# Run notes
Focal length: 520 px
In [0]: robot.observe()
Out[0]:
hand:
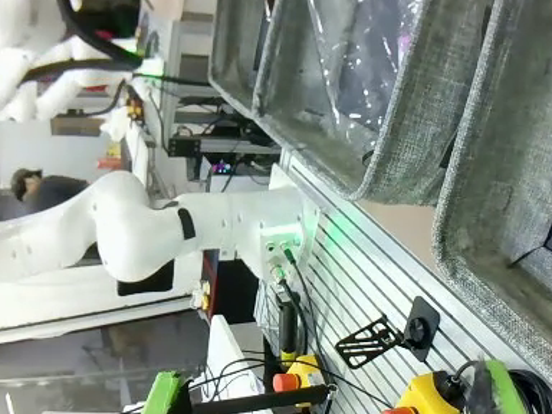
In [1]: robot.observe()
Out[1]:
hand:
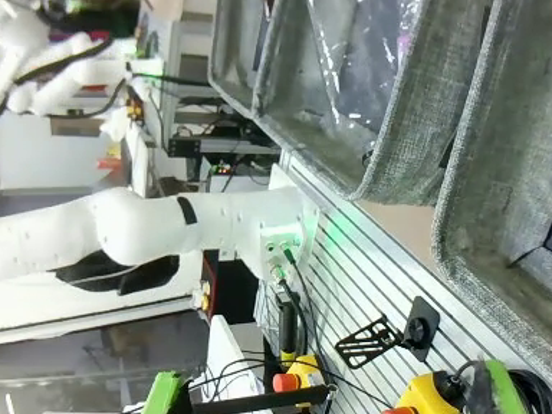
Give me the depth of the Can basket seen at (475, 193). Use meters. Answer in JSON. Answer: {"answer_m": 0.351}
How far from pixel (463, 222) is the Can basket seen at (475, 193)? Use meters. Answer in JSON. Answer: {"answer_m": 0.022}
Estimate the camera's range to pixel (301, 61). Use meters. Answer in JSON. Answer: {"answer_m": 0.624}
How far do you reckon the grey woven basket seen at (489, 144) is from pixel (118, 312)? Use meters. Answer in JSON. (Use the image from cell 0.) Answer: {"answer_m": 3.718}
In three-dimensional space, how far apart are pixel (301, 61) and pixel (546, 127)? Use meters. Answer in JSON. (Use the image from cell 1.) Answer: {"answer_m": 0.352}
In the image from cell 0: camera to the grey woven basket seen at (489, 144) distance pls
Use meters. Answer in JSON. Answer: {"answer_m": 0.334}
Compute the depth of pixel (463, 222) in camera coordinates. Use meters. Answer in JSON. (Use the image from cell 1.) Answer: {"answer_m": 0.356}
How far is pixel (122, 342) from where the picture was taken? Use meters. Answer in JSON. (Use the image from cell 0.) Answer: {"answer_m": 3.698}
